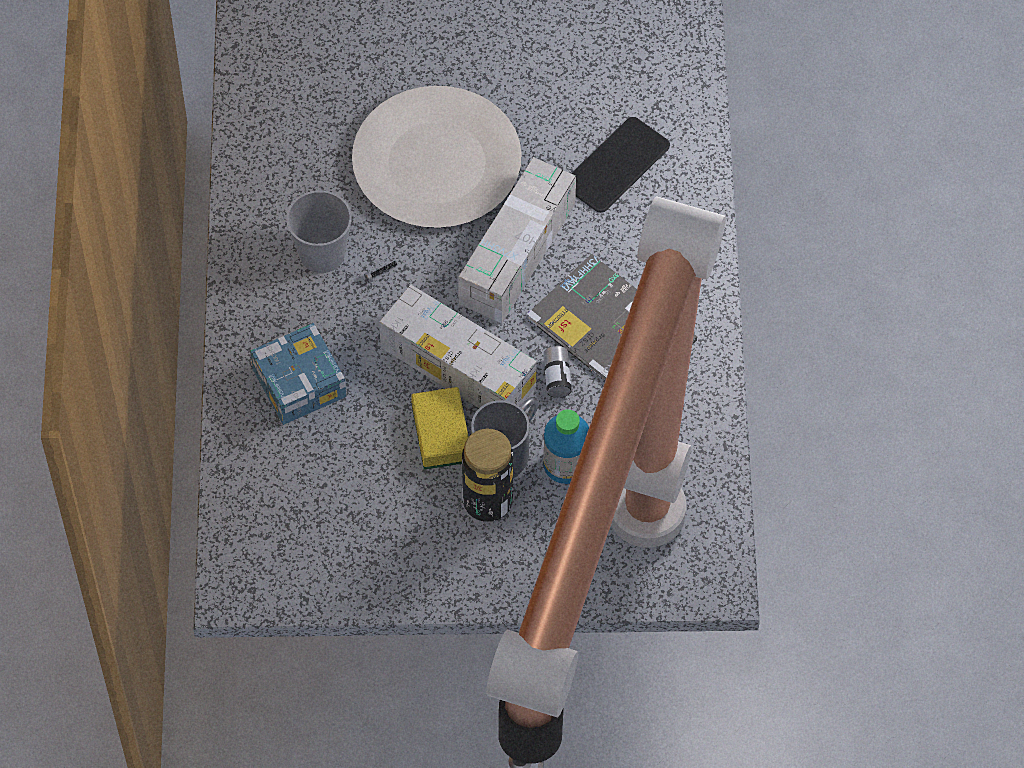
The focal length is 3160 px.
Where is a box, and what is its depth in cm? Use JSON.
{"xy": [298, 373], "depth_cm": 417.3}
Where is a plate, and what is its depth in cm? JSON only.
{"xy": [436, 156], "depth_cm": 439.9}
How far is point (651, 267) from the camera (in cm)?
359.5
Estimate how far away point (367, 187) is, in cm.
435.7
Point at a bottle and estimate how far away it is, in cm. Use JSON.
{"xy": [563, 445], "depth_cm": 407.5}
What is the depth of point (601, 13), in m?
4.53
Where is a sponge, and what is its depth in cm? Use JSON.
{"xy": [440, 427], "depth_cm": 415.4}
